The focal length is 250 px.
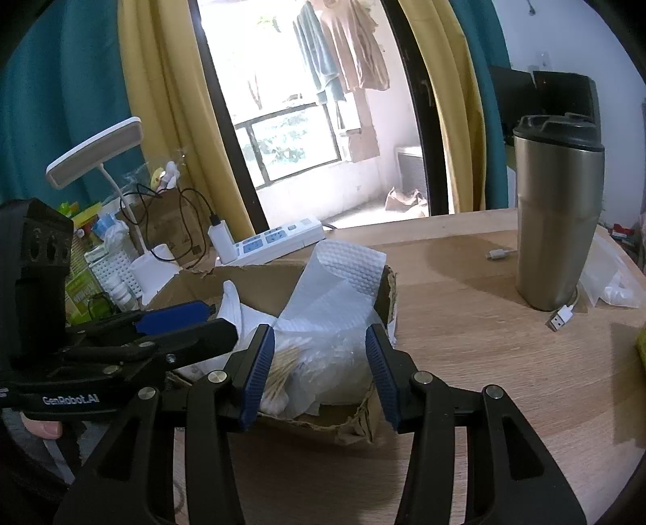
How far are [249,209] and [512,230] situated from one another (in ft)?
2.276

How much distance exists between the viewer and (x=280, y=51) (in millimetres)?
1367

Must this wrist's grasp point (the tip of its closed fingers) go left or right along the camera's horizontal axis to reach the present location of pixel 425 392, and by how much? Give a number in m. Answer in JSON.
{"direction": "right", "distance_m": 0.032}

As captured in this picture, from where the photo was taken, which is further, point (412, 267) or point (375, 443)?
point (412, 267)

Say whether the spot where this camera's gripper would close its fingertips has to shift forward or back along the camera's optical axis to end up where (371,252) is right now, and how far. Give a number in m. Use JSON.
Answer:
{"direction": "forward", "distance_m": 0.055}

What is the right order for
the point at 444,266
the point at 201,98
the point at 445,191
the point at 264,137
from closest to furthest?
1. the point at 444,266
2. the point at 201,98
3. the point at 445,191
4. the point at 264,137

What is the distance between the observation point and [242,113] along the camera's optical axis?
1784 millimetres

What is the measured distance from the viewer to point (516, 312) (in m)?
0.174

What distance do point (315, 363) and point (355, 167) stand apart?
2352 millimetres

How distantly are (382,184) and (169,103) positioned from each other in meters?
2.249

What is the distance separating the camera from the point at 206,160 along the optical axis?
0.485 metres

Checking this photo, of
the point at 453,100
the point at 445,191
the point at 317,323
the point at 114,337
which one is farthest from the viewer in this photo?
the point at 445,191

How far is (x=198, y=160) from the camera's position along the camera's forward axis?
487mm

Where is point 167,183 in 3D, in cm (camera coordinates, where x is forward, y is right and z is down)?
(41.8, -30.5, -16.2)

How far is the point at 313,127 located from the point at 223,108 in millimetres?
1673

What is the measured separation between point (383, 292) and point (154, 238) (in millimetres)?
458

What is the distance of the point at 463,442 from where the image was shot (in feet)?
0.359

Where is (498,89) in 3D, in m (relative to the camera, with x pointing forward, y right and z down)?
(0.758, 0.895, -0.870)

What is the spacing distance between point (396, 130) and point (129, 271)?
244.3 cm

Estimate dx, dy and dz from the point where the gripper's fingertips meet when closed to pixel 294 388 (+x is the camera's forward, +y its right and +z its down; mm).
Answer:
(23, -17, 46)

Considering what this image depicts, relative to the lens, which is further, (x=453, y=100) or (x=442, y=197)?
(x=442, y=197)

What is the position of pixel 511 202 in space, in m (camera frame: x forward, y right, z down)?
(0.826, 0.842, -0.271)

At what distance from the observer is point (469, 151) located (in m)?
0.658

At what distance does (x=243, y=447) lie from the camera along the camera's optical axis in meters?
0.149

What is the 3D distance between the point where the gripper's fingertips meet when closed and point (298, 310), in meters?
0.082

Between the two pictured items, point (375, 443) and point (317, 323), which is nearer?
point (375, 443)

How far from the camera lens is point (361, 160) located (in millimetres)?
2240
